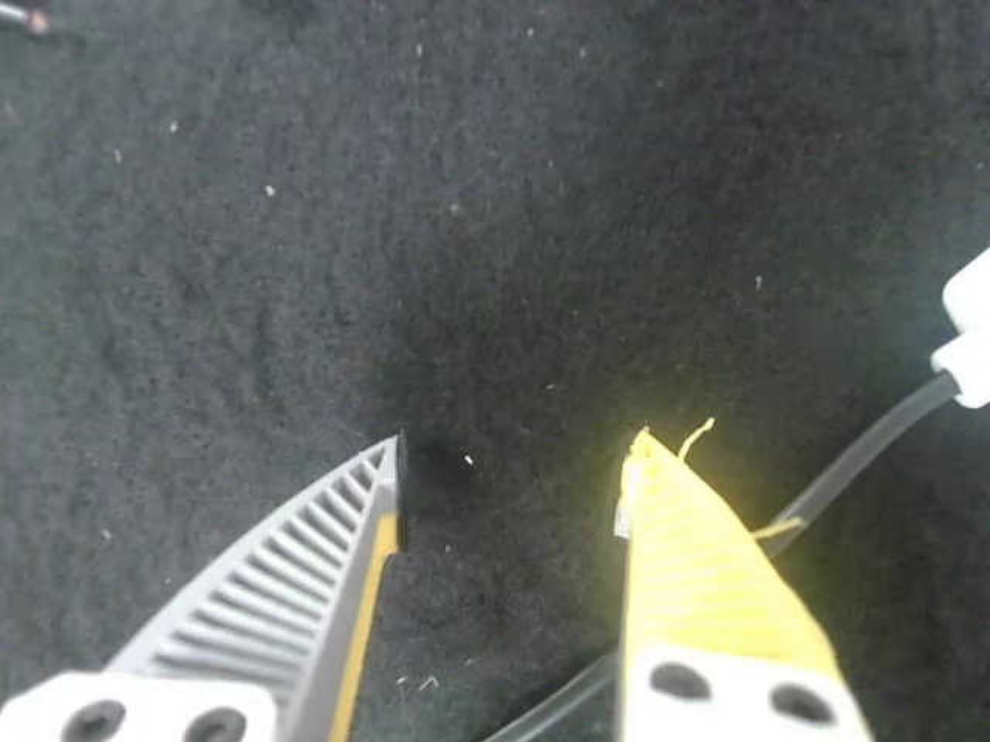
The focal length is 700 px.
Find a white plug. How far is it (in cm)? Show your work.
Position in the image: (964, 359)
Endpoints: (960, 271), (960, 402)
Size in the image = 402 - 271 = 131 px
Physical size ≈ 2.3 cm
Depth = focal length × physical size / size in the image = 700 × 2.3 / 131 = 12.3 cm
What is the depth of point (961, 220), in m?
0.121
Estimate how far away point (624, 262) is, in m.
0.119
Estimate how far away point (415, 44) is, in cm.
11.2
